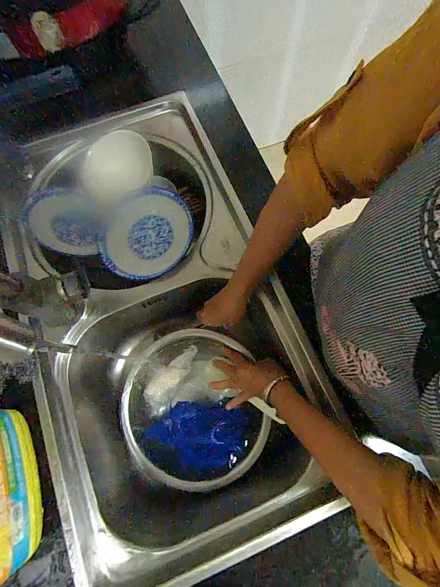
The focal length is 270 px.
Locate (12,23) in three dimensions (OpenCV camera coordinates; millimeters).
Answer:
(-306, -399, 405)

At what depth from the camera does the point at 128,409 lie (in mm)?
493

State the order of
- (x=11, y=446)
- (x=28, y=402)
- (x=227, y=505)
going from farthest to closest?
(x=227, y=505) > (x=28, y=402) > (x=11, y=446)

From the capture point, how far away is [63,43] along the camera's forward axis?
44.7 centimetres

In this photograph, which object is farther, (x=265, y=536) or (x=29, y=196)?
(x=29, y=196)

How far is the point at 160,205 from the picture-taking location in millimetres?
506

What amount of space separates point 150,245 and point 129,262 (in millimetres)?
49

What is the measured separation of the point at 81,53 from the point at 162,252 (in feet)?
1.190

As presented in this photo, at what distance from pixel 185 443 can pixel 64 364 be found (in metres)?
0.243

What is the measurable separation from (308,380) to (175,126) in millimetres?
552

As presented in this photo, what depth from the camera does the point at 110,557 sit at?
352 millimetres

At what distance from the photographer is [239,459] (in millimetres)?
466

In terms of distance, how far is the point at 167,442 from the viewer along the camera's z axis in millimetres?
482

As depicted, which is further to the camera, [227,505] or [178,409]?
[178,409]

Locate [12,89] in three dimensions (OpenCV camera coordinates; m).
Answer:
(-0.358, -0.352, 0.473)

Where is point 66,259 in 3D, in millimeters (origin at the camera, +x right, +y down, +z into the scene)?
(-263, -57, 467)

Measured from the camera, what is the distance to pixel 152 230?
1.656 ft

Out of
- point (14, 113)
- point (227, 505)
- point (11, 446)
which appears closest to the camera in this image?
point (11, 446)

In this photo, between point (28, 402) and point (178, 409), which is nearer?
point (28, 402)

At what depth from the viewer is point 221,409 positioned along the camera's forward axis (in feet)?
1.629

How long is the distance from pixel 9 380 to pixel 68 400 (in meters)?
0.083

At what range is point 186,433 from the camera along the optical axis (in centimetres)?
48.6

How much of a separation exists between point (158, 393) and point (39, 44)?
60.9 cm
